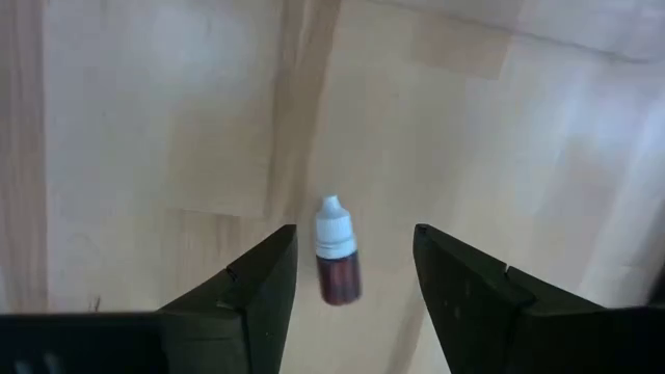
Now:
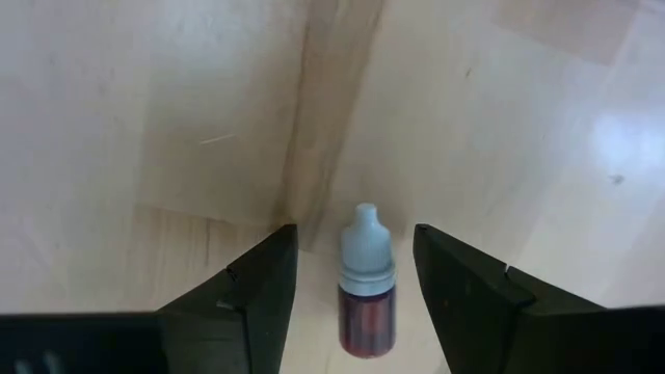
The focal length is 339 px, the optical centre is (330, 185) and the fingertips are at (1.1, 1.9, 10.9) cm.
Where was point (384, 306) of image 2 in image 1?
[348, 262]
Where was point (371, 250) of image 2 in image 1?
[337, 227]
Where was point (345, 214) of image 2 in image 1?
[316, 202]
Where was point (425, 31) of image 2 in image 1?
[360, 69]
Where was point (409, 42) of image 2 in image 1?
[350, 77]
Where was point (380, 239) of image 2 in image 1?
[341, 216]
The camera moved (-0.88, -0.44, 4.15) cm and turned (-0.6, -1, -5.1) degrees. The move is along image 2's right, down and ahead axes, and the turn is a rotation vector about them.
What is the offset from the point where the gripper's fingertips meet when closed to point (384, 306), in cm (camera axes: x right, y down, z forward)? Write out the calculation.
In image 1: (348, 262)
Lens distortion: small
Corrected for the turn = (348, 262) rotated by (0.6, 1, 5.1) degrees = (347, 260)
Parallax in y = 260 - 306 = -46 px
Pixels from centre = 260 - 185 = 75 px
Depth = (focal length * move down - pixels from centre * move ahead) / parallax = (339 * (-0.44) - 75 * 4.15) / (-46) = (-149.16 - 311.25) / (-46) = -460.41 / (-46) = 10.0 cm
Right of the camera = (x - centre x) * depth / focal length = (384 - 330) * 10.0 / 339 = 1.6 cm
Down from the camera = (y - centre y) * depth / focal length = (306 - 185) * 10.0 / 339 = 3.6 cm
From the fingertips = (right, down, depth) - fingertips = (1.6, 3.6, 10.0) - (1.1, 1.9, 10.9) = (0.5, 1.7, -0.9) cm
Would the fingertips close on that exact spot? maybe
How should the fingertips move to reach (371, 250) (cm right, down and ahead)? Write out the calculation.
In image 1: (337, 227)
Lens distortion: small
Corrected for the turn = (337, 227) rotated by (0.6, 1, 5.1) degrees = (339, 224)
Parallax in x = 339 - 371 = -32 px
Pixels from centre = 339 - 330 = 9 px
Depth = (focal length * move right - pixels from centre * move ahead) / parallax = (339 * (-0.88) - 9 * 4.15) / (-32) = (-298.32 - 37.35) / (-32) = -335.67 / (-32) = 10.5 cm
Right of the camera = (x - centre x) * depth / focal length = (371 - 330) * 10.5 / 339 = 1.3 cm
Down from the camera = (y - centre y) * depth / focal length = (250 - 185) * 10.5 / 339 = 2.0 cm
From the fingertips = (right, down, depth) - fingertips = (1.3, 2.0, 10.5) - (1.1, 1.9, 10.9) = (0.2, 0.1, -0.4) cm
Would the fingertips close on that exact spot? yes
